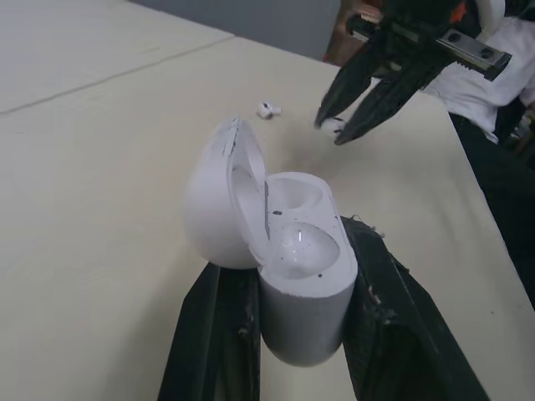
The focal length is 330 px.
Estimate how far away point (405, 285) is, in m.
0.062
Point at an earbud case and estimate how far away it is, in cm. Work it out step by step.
Location: (276, 225)
Edges: (207, 142), (342, 326)
Size in pixels = sqrt((342 - 207)^2 + (326 - 142)^2) = 228 px
Real size: about 4.9 cm
Distance from the camera = focal length * real size / size in pixels = 330 * 4.9 / 228 = 7.1 cm
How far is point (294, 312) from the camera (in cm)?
6.4
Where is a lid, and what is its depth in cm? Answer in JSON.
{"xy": [218, 225], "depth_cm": 6.1}
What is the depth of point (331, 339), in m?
0.070
